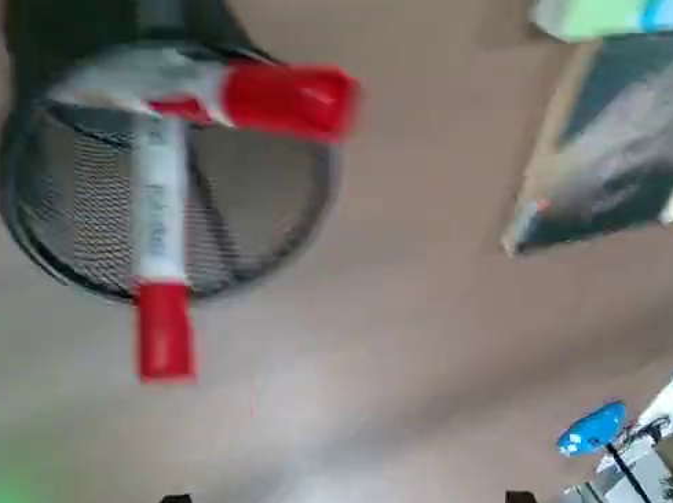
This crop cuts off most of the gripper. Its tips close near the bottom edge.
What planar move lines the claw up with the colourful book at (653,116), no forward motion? Slide 18.9 cm to the right and 16.2 cm up.
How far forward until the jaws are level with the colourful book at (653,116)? Close to 22.3 cm.
